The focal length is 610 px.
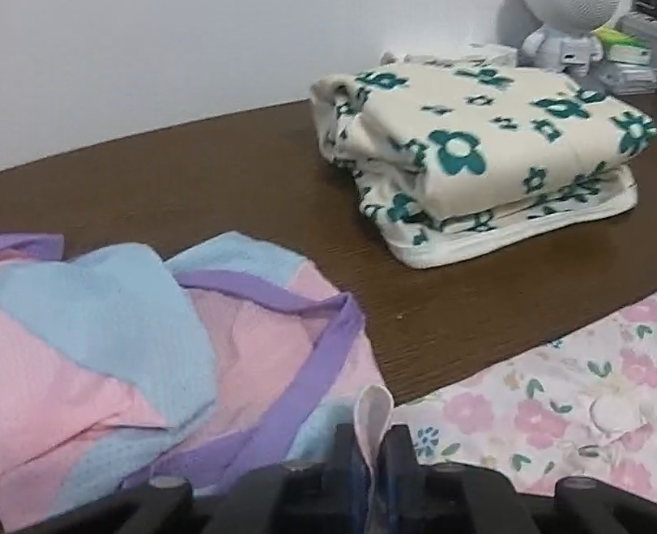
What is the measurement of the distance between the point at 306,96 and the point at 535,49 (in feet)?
0.638

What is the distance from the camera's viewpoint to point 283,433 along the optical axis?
178 mm

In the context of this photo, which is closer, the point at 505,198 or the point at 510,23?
the point at 505,198

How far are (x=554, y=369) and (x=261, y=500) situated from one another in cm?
13.6

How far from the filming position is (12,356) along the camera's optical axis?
0.611ft

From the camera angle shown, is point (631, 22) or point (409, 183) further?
point (631, 22)

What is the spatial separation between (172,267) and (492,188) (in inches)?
5.70

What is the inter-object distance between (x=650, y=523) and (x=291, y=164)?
0.302 meters

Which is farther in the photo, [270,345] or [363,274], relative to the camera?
[363,274]

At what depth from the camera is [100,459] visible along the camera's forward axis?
15.7 cm

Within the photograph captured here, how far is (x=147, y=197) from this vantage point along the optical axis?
0.327 m

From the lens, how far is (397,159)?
276mm

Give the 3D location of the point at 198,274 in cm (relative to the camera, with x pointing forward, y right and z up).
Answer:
(23.4, -5.1, -0.3)

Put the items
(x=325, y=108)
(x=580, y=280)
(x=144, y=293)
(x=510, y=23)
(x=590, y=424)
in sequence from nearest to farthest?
(x=590, y=424)
(x=144, y=293)
(x=580, y=280)
(x=325, y=108)
(x=510, y=23)

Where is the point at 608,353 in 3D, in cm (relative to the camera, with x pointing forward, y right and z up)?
(20.5, 10.4, -3.2)

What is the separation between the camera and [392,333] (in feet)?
0.775

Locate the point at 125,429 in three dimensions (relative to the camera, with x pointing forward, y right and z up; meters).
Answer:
(0.165, -0.060, -0.047)

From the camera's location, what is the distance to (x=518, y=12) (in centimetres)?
48.1

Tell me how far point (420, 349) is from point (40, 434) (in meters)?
0.141

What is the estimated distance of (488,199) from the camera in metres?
0.269

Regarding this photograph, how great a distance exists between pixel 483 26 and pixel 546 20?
0.186 feet

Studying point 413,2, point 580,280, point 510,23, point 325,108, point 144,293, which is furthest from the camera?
point 510,23

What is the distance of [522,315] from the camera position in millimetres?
244
